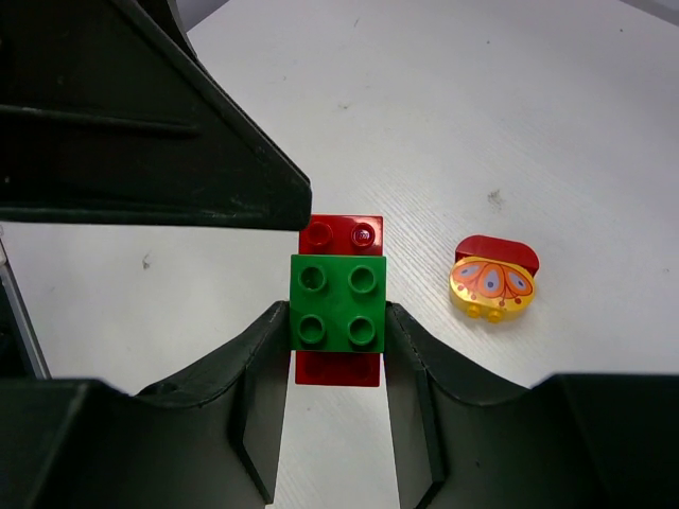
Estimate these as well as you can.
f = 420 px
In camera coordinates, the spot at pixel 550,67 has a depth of 16.4 inches.
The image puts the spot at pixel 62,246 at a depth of 18.8 inches.
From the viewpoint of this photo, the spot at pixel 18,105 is 3.7 inches away.
